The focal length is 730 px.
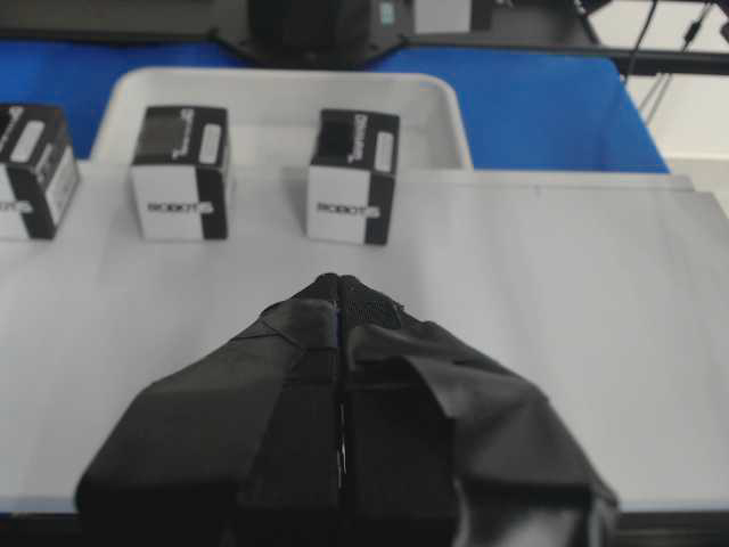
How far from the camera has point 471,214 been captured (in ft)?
1.495

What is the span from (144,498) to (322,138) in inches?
13.78

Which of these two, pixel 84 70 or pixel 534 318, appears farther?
pixel 84 70

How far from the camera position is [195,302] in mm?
393

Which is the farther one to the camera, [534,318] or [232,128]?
[232,128]

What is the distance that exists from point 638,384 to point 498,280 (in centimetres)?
9.4

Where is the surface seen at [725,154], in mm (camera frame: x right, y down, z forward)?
(1049, -322, 2022)

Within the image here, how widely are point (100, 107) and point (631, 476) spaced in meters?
0.531

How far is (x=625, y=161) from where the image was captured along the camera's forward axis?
628mm

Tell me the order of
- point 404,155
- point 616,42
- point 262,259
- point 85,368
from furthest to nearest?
point 616,42 → point 404,155 → point 262,259 → point 85,368

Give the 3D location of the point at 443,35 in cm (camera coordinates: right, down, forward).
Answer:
(9.8, -24.7, 76.6)

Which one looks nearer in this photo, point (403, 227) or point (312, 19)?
point (403, 227)

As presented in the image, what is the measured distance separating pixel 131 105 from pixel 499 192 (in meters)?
0.324

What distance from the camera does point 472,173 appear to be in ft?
1.586

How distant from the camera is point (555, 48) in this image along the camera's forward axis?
761 millimetres

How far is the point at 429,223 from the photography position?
0.448 meters

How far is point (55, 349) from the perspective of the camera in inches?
14.43

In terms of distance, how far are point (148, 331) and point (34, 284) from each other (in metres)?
0.074

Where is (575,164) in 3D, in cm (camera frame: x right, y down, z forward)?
(19.2, -8.9, 62.0)

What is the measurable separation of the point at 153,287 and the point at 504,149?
0.353 meters

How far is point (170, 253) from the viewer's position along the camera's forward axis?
41.7 centimetres

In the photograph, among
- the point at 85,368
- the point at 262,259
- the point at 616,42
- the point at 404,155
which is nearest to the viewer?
the point at 85,368

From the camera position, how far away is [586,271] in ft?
1.394
